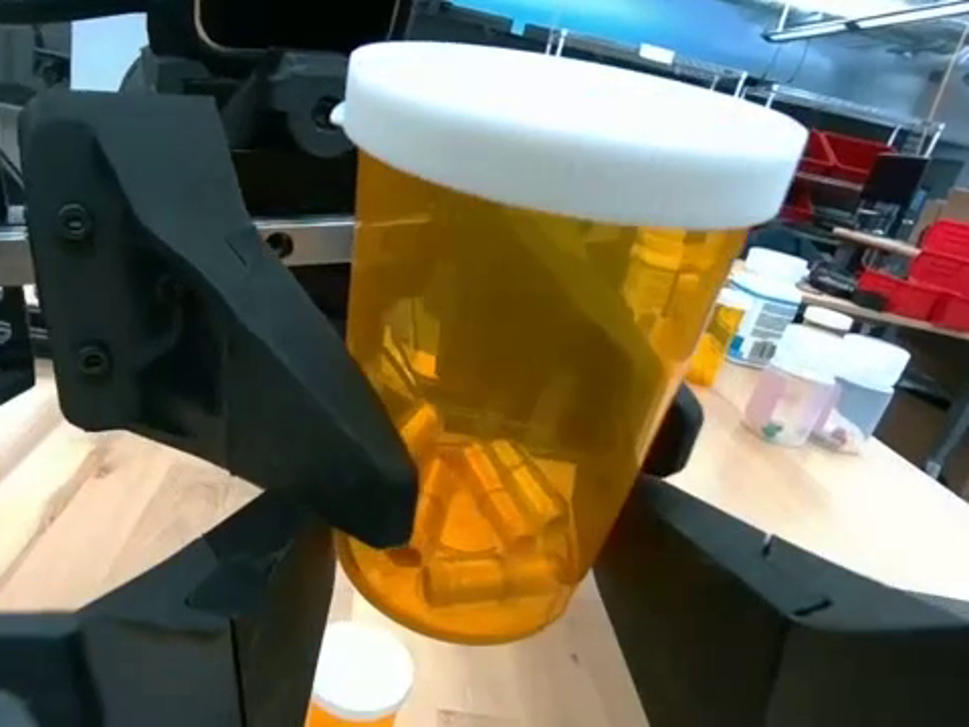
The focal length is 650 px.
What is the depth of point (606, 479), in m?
0.08
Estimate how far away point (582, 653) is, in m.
0.39
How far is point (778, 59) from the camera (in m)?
4.11
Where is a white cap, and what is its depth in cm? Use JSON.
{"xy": [556, 134], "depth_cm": 5.5}
